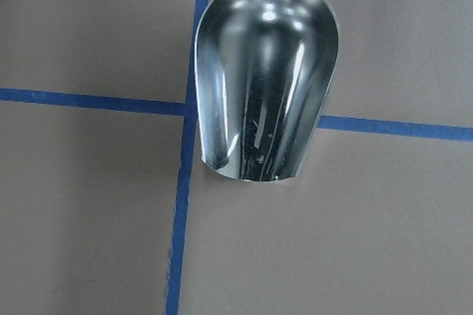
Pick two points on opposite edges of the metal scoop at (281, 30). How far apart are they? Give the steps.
Actual span ≈ 9.5 cm
Edges: (197, 30), (337, 30)
Apparent span = 337 − 197 = 140 px
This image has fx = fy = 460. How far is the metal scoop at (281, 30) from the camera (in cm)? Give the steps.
Depth = focal length × actual span ÷ apparent span = 460 × 9.5 ÷ 140 = 31.2 cm
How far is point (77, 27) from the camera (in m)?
0.37
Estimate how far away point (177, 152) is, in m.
0.36
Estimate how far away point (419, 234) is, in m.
0.34
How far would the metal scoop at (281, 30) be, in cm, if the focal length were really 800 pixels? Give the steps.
Depth = focal length × actual span ÷ apparent span = 800 × 9.5 ÷ 140 = 54.3 cm
